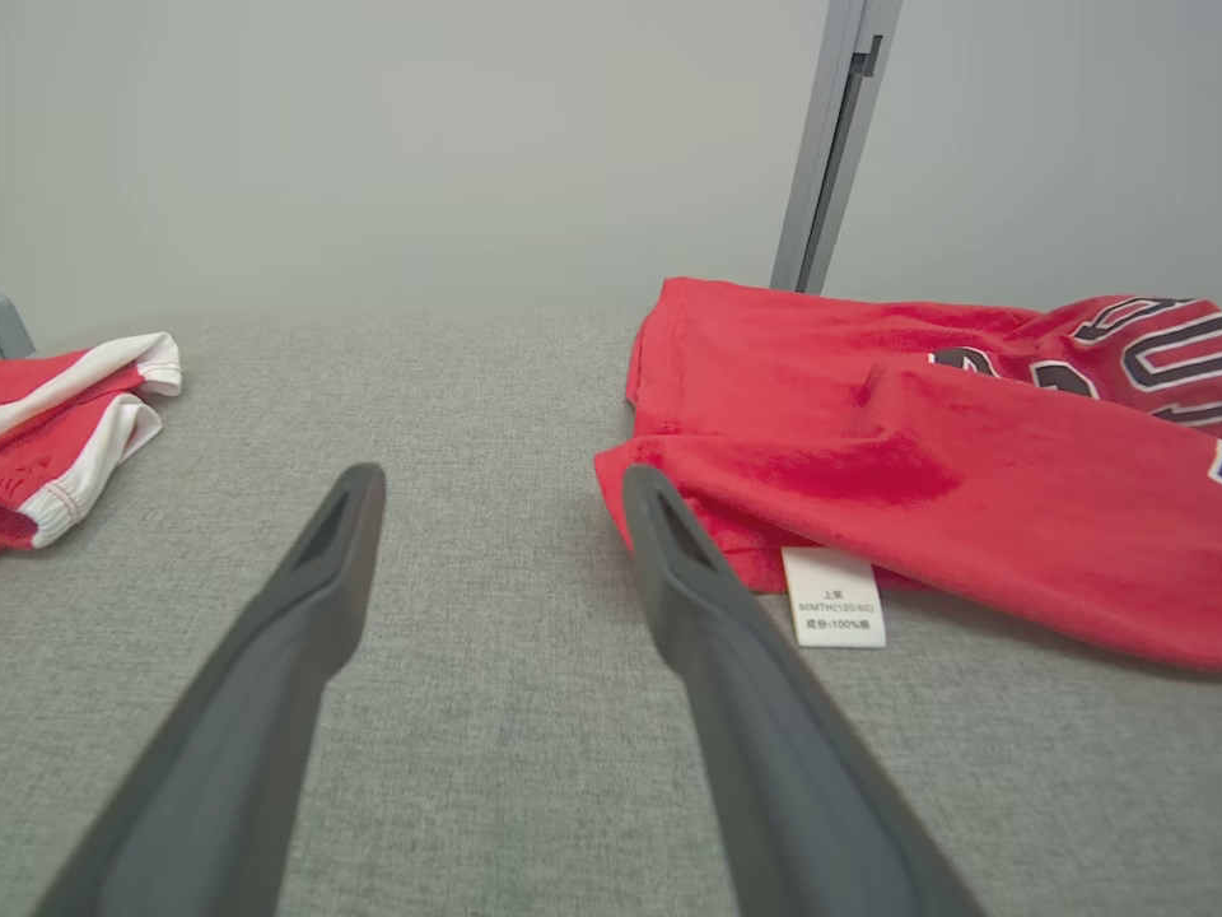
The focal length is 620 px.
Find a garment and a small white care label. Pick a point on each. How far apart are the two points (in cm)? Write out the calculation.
Garment: at (884, 431), depth ≈ 21.7 cm
Small white care label: at (838, 619), depth ≈ 18.7 cm
Difference in the image plane ≈ 6.5 cm
Depth difference = 21.7 - 18.7 = 3.0 cm
Total distance = sqrt(difference in the image plane^2 + depth difference^2) = sqrt(6.5^2 + 3.0^2) = 7.2 cm
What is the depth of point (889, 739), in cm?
16.3
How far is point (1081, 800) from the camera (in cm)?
14.9
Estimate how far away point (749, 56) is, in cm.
57.5
